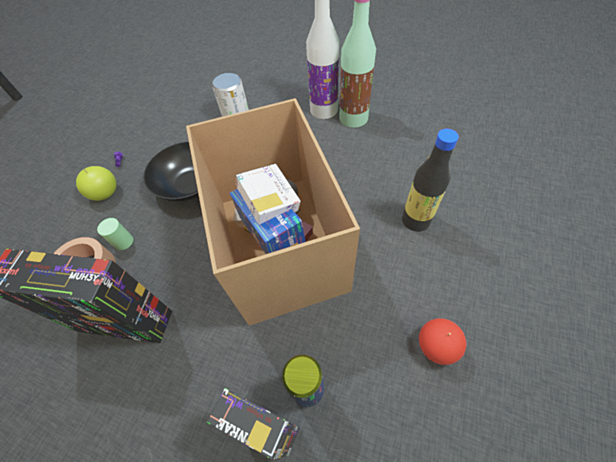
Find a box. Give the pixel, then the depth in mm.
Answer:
(82, 295), 433 mm

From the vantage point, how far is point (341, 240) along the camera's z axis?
1.510 ft

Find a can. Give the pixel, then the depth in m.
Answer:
(229,94), 0.828 m

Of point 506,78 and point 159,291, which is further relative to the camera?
point 506,78

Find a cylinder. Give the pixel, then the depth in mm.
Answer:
(115, 234), 675 mm

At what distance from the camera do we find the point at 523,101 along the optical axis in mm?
897

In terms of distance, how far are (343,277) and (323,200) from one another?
14.7 centimetres

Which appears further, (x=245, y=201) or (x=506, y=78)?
(x=506, y=78)

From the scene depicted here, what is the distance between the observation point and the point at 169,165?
2.677ft

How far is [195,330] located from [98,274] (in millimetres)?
219

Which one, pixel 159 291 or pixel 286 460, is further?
pixel 159 291

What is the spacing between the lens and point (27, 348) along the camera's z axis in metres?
0.61

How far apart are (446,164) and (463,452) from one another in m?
0.44

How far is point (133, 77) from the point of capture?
106.2 cm

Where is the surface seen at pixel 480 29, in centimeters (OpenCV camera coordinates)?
(56.6, -66.0, 109.7)

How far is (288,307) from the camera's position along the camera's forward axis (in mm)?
599

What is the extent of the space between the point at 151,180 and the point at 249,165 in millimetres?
251

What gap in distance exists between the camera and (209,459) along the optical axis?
504 millimetres

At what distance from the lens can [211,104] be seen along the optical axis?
966 mm

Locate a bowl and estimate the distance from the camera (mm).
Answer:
(172,174), 815 mm

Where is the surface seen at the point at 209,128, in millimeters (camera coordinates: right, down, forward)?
(-175, -182, 598)
